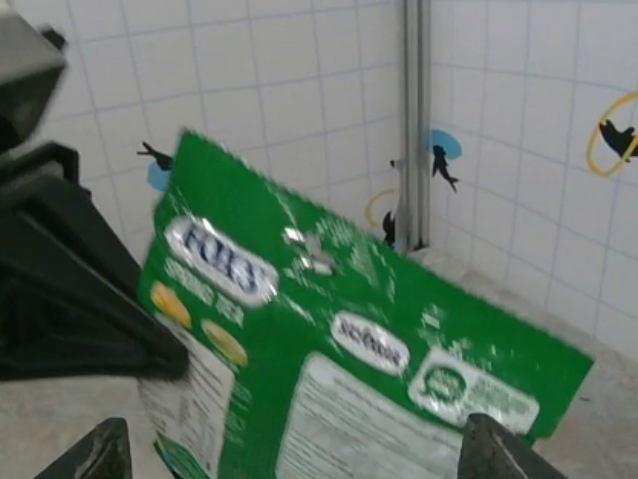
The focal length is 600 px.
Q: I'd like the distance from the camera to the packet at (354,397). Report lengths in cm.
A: Approx. 16.6 centimeters.
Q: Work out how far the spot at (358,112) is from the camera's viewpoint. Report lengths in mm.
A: Approx. 896 millimeters.
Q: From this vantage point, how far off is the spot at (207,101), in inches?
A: Approx. 30.7 inches.
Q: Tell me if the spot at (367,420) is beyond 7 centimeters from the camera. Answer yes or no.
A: Yes.
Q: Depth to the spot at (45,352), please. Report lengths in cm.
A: Approx. 21.5 centimeters.
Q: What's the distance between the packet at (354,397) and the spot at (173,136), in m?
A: Approx. 0.664 meters.
